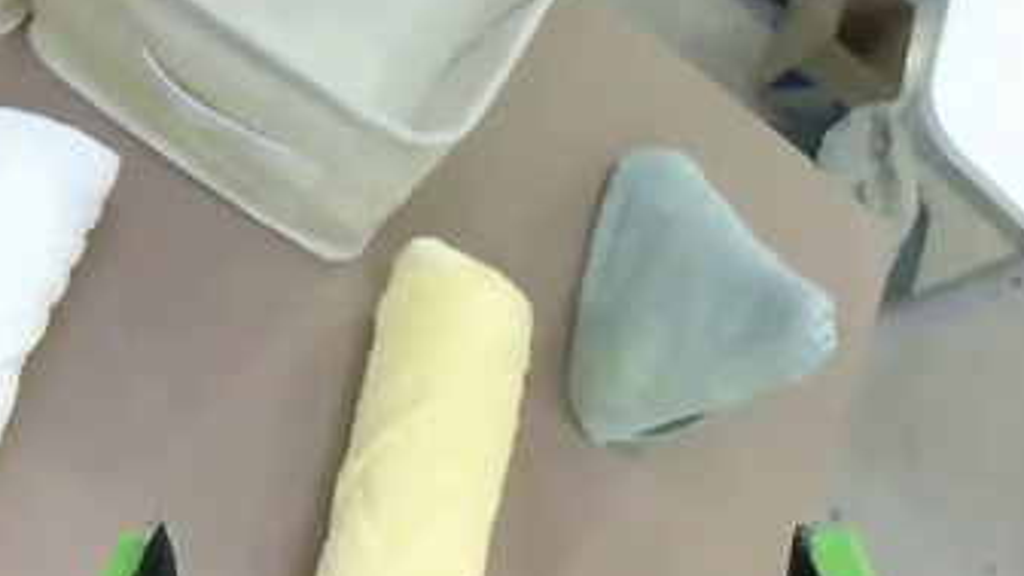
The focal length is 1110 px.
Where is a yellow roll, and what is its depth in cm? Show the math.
Pixel: (403, 565)
Opposite edges: (343, 464), (497, 501)
Size in the image = √((497 - 343)² + (501 - 464)²) = 158 px
Real size ≈ 7.4 cm
Depth = focal length × real size / size in the image = 1110 × 7.4 / 158 = 52.0 cm
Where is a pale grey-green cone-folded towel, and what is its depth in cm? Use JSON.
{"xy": [699, 321], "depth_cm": 52.2}
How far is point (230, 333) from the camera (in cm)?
55.6
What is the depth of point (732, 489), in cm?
65.2
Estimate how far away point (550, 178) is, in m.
0.67
